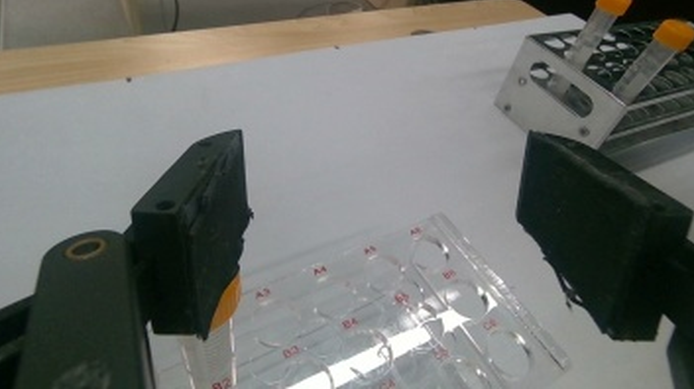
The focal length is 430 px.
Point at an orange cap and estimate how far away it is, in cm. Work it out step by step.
Position in the image: (675, 32)
Endpoints: (663, 22), (687, 46)
Size in the image = sqrt((687 - 663)^2 + (46 - 22)^2) = 34 px
Actual size ≈ 2.1 cm
Distance from the camera = focal length * actual size / size in the image = 430 * 2.1 / 34 = 26.6 cm
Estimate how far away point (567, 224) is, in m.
0.089
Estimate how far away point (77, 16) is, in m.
1.689
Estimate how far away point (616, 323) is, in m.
0.075
